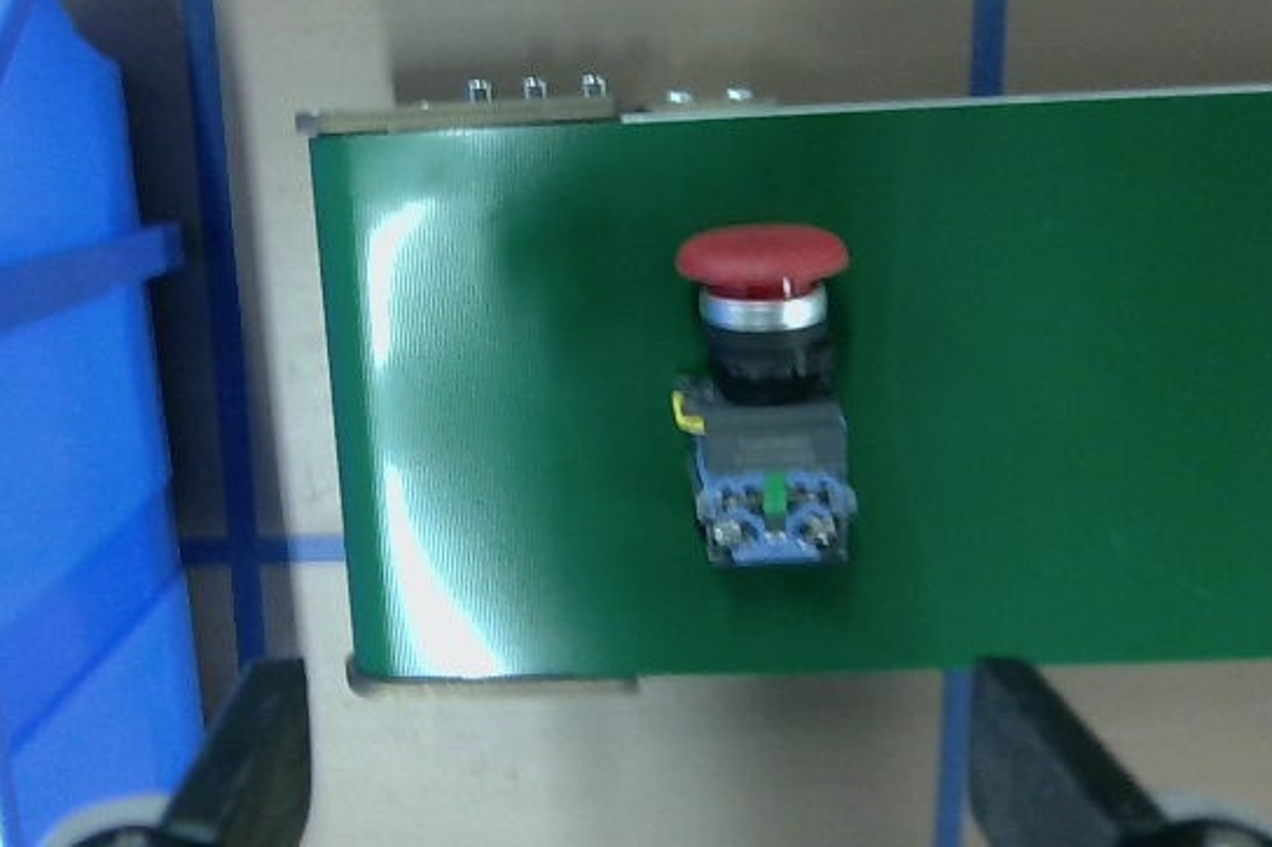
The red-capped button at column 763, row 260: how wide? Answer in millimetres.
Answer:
19 mm.
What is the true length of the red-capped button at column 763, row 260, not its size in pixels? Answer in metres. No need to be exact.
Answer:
0.04 m.
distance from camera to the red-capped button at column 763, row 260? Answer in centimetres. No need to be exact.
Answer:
26 cm.
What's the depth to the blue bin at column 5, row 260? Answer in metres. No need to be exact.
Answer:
0.25 m.
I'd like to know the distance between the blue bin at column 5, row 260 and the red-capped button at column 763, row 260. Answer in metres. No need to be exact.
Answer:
0.18 m.
